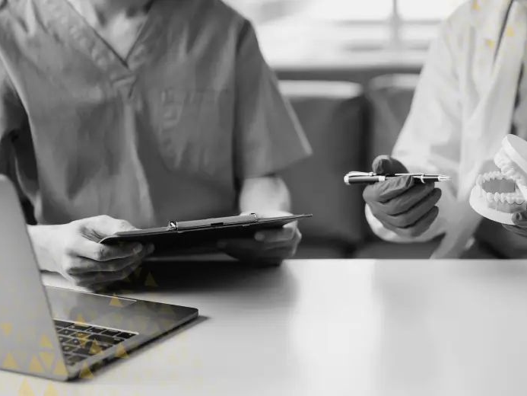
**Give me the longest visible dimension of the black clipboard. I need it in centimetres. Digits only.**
26.0

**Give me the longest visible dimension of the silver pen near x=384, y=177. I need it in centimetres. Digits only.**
14.9

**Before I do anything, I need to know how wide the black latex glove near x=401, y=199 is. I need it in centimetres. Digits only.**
9.8

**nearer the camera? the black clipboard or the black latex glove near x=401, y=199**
black clipboard

